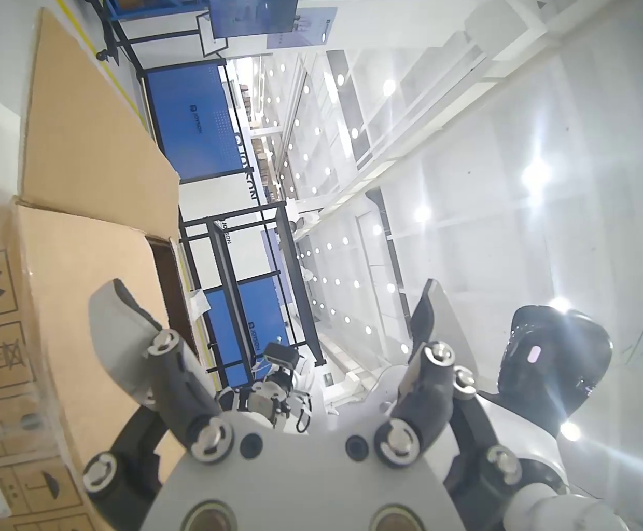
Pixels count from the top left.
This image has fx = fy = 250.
Prompt: Tell me the distance between the camera and pixel (x=313, y=421). (Unit: meters) Format: JSON
Response: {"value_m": 0.53}

Prompt: Pixel (x=442, y=230) is how far from the camera? (Unit: meters) Format: JSON
Response: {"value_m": 4.69}

Prompt: Tell me how far into the scene pixel (x=320, y=48) sits, measured from the camera. (Unit: meters) Format: JSON
Response: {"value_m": 3.19}

Prompt: Which has the larger distance to the camera, pixel (x=460, y=108) or pixel (x=193, y=213)? Format: JSON
Response: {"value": "pixel (x=460, y=108)"}

Prompt: I want to know how far pixel (x=545, y=230) is from the camera. (Unit: meters) Format: JSON
Response: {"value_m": 3.66}

